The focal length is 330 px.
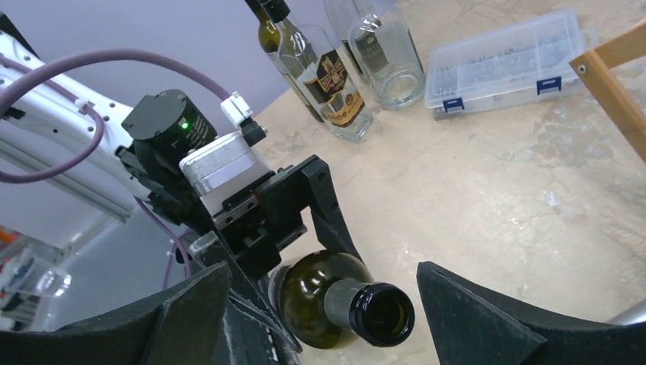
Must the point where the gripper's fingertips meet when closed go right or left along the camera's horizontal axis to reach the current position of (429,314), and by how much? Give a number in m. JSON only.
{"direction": "right", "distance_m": 0.042}

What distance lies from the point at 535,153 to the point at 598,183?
76 millimetres

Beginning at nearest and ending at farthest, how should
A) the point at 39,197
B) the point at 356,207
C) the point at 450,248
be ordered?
the point at 450,248 → the point at 356,207 → the point at 39,197

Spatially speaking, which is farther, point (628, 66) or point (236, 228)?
point (628, 66)

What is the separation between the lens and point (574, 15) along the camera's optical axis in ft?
1.469

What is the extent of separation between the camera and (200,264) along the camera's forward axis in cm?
23.5

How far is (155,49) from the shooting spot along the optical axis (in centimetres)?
68.9

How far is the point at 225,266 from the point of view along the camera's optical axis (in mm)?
137

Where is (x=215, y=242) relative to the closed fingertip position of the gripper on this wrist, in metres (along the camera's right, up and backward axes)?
(-0.078, -0.003, -0.087)

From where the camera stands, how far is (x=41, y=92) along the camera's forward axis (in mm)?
334

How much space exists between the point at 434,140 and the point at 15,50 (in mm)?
520

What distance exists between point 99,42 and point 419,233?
2.302 ft

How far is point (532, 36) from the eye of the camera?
468 millimetres

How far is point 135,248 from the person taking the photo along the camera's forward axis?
75.4 cm

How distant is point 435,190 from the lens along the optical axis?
1.491 feet

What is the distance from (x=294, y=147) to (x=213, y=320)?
57.3 cm

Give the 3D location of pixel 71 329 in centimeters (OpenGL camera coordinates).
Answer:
(-5.2, -2.9, -6.6)

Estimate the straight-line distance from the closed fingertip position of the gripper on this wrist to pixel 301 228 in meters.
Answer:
0.187

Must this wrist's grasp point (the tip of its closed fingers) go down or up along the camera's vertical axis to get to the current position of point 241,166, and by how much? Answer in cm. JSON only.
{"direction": "up", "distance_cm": 4.9}

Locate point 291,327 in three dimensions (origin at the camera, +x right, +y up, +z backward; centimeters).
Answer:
(-2.8, -10.4, -24.3)

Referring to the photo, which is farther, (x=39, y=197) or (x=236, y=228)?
(x=39, y=197)

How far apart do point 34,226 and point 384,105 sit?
0.989 meters

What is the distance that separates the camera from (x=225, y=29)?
2.357ft

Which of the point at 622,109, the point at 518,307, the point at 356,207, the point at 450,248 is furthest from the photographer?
the point at 356,207

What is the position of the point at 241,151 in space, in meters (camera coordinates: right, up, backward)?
(-0.056, 0.022, -0.212)

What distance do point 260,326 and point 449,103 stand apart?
0.421 m
